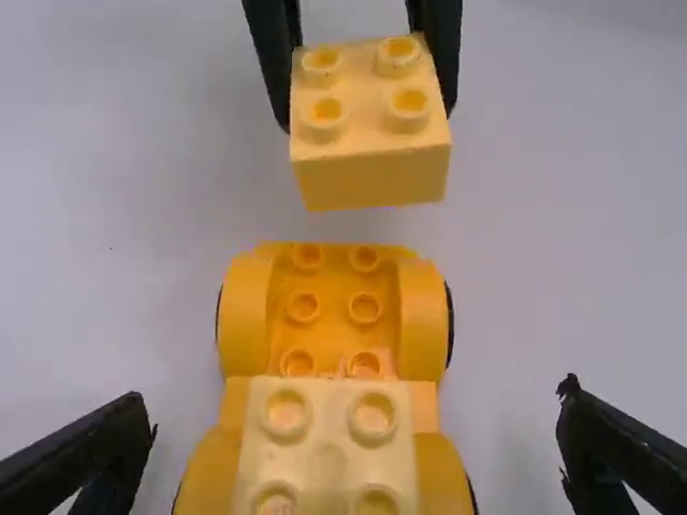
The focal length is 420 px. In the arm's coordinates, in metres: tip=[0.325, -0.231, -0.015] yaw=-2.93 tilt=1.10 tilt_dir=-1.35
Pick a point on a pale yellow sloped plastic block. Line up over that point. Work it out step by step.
Pale yellow sloped plastic block: at (327, 447)
Where the gripper would land: (354, 413)
Offset right in the picture ≈ -0.004 m
Offset up in the picture ≈ -0.010 m
Picture right, in the arm's axes = (cos(yaw), sin(yaw)) = (cos(-2.93), sin(-2.93)) = (-0.978, -0.210)
Picture up, in the arm's axes = (-sin(yaw), cos(yaw)) = (0.210, -0.978)
Move = offset right · picture right + offset up · picture up = -0.004 · (-0.978, -0.210) + (-0.010) · (0.210, -0.978) = (0.002, 0.011) m
Target = tip + move = (0.325, -0.231) + (0.002, 0.011) = (0.327, -0.220) m
Length of the move = √(0.002² + 0.011²) = 0.011 m
Lined up to begin with (within 0.02 m)? 0.011 < 0.02, so yes
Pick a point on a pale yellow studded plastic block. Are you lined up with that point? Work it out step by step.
Pale yellow studded plastic block: at (370, 133)
Where the gripper would land: (354, 413)
Offset right in the picture ≈ 0.005 m
Offset up in the picture ≈ 0.042 m
Picture right, in the arm's axes = (cos(yaw), sin(yaw)) = (cos(-2.93), sin(-2.93)) = (-0.978, -0.210)
Picture up, in the arm's axes = (-sin(yaw), cos(yaw)) = (0.210, -0.978)
Move = offset right · picture right + offset up · picture up = 0.005 · (-0.978, -0.210) + 0.042 · (0.210, -0.978) = (0.004, -0.042) m
Target = tip + move = (0.325, -0.231) + (0.004, -0.042) = (0.329, -0.273) m
Length of the move = √(0.004² + (-0.042)²) = 0.042 m
Lined up (within 0.02 m)? 0.042 ≥ 0.02, so no
